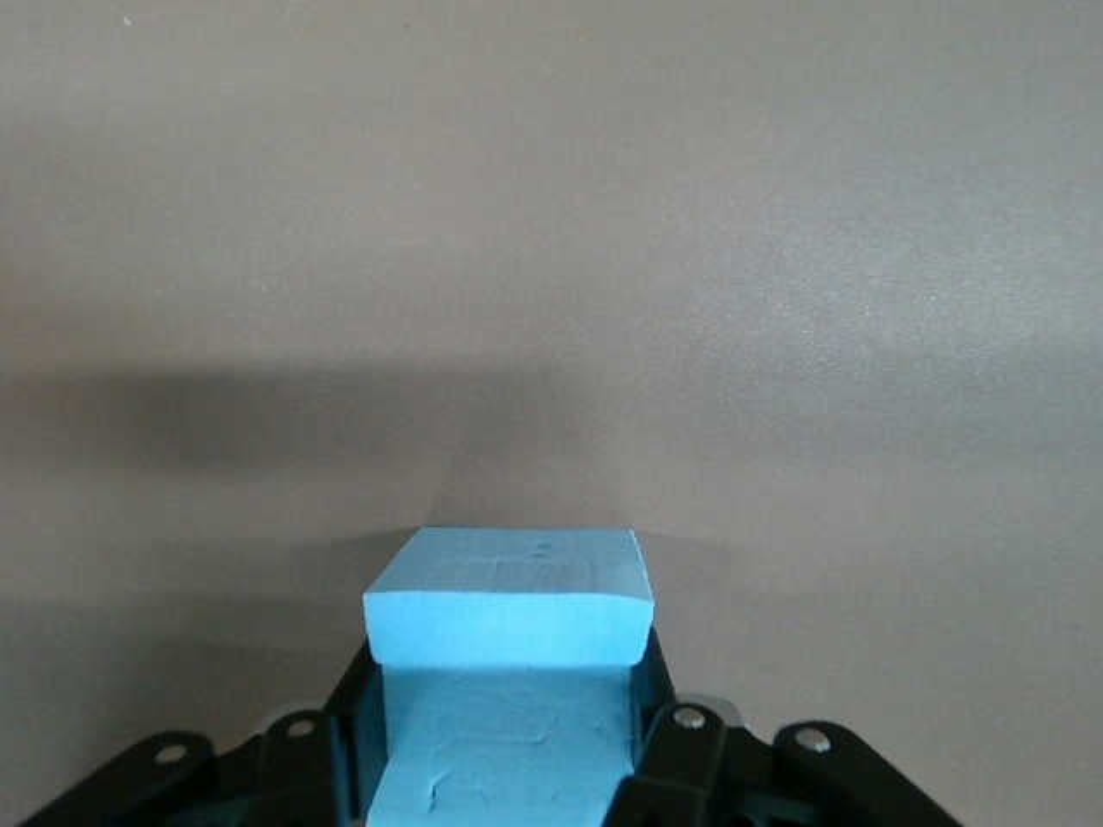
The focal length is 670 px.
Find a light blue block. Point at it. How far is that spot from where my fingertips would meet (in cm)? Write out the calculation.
Where the fingertips would meet: pixel (511, 658), depth ≈ 16.4 cm
Light blue block: pixel (469, 598), depth ≈ 13.3 cm
Forward = object depth - fingertip depth = 13.3 - 16.4 = -3.1 cm
Right of the fingertips ≈ -0.6 cm
Down from the fingertips ≈ -2.3 cm
Straight-line distance = √(forward² + right² + down²) = √((-3.1)² + (-0.6)² + (-2.3)²) = 3.9 cm
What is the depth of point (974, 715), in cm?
19.1
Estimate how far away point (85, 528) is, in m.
0.198
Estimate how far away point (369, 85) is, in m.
0.184
